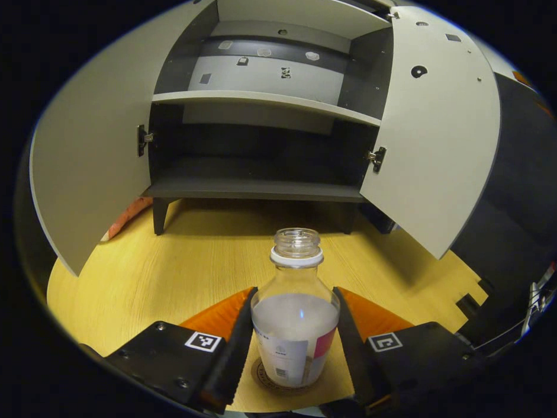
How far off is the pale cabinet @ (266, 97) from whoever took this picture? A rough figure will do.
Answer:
Estimated at 25 cm.
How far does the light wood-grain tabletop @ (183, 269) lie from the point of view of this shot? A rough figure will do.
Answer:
Looks like 29 cm.
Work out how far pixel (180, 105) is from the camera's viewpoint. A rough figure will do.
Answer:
Close to 37 cm.
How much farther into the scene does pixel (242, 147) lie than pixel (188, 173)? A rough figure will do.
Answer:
Depth difference is 17 cm.
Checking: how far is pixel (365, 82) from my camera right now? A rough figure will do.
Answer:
That's 36 cm.
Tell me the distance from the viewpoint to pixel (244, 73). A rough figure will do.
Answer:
42 cm.
